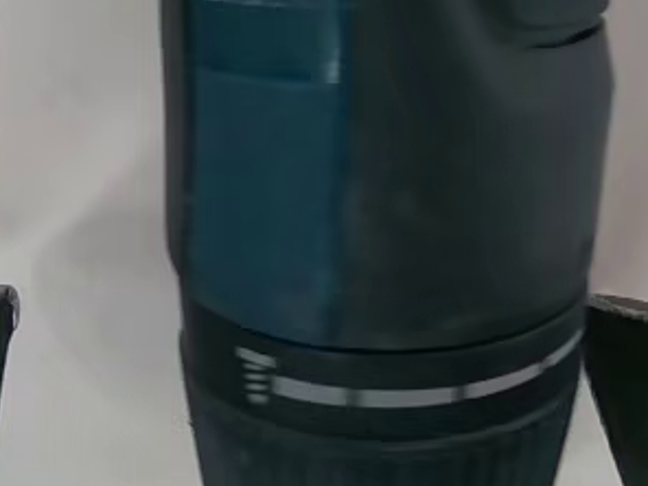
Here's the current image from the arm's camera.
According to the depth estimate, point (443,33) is 65 millimeters from the camera.
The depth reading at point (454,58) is 66 millimeters.
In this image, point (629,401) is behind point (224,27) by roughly 27 millimeters.
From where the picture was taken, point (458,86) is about 68 millimeters away.
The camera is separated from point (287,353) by 77 millimeters.
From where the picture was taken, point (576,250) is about 82 millimeters away.
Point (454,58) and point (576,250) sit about 25 millimeters from each other.
